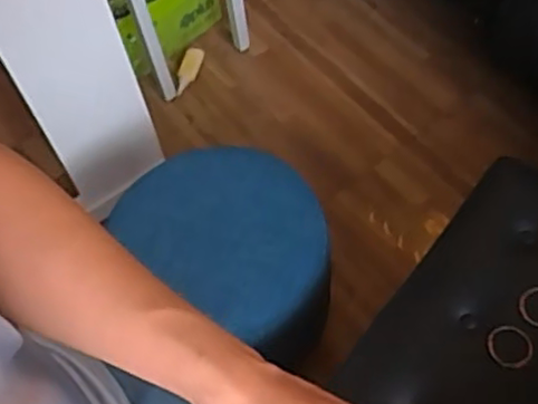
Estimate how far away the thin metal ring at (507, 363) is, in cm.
93.4
